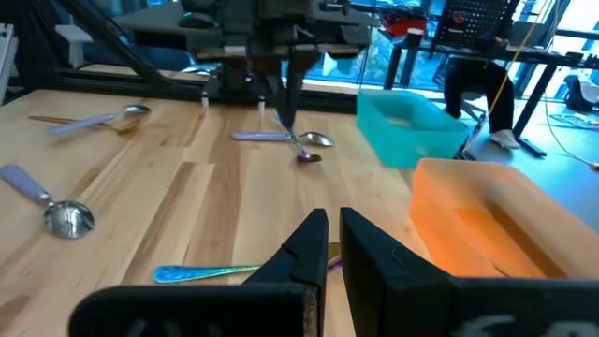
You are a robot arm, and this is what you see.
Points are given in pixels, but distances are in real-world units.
Input: Compute the norm of the vector from pixel 192,80 to pixel 566,164. Tell me briefly.
Output: About 3.114 m apart.
Input: What's the camera depth reading for pixel 253,56? Tell me briefly.
Output: Somewhere near 0.291 m.
Input: Where along the depth axis is pixel 124,100, counting from the camera? Tell me briefly.
Output: I'd say 0.558 m.
Input: How far off is pixel 548,206 from whoever took this picture? Tell me briefly.
Output: About 0.313 m from the camera.
Input: How far is pixel 548,206 to pixel 124,100? Tell me briefly.
Output: Just about 0.657 m.
Input: Which is farther away in this picture, pixel 192,80 or pixel 566,164? Tell me briefly.
Output: It would be pixel 566,164.
Input: Is it pixel 428,19 or pixel 184,191 that's closer to the camera? Tell me briefly.
Output: Pixel 184,191.
Input: dist pixel 428,19 to pixel 253,56? Tell me briefly.
Output: Close to 2.451 m.
